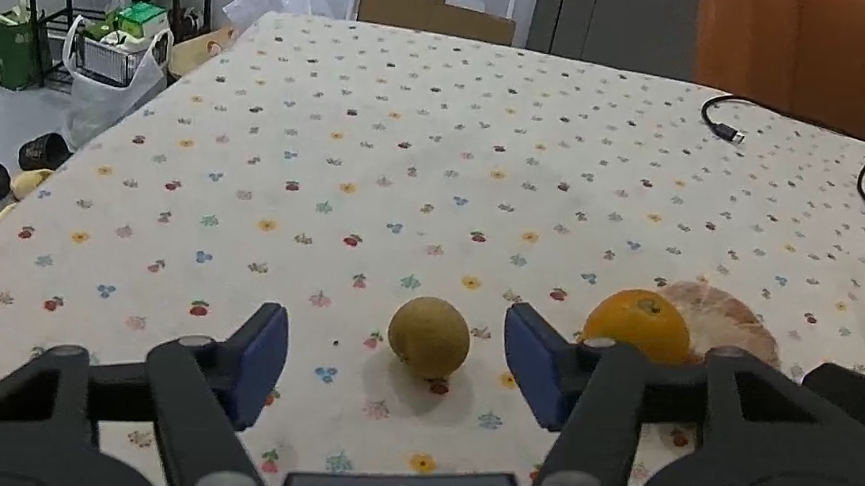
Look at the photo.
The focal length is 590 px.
**What is the depth value of the small yellow fruit at (645, 320) (cm)? Return JSON.**
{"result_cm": 18}

**Could you tell me how far apart the small yellow-green round fruit at (426, 331) and the small yellow fruit at (645, 320) really are (cm)? Return JSON.**
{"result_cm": 7}

**check: width of the small yellow-green round fruit at (426, 331) < 5.9 centimeters? Return JSON.**
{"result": true}

**What's the depth of the small yellow-green round fruit at (426, 331) in this frame (cm)? Return JSON.**
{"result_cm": 18}

